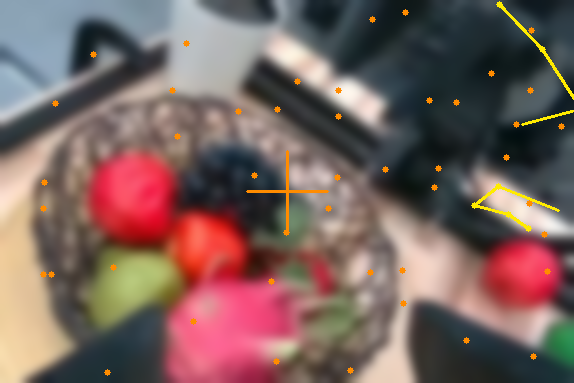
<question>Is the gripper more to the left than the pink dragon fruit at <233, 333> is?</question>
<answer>No.</answer>
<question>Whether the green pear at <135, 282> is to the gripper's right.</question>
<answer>No.</answer>
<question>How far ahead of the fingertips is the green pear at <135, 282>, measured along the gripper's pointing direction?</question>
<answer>About 28.3 cm.</answer>
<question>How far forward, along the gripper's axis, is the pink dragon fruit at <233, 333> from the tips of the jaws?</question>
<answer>About 23.8 cm.</answer>
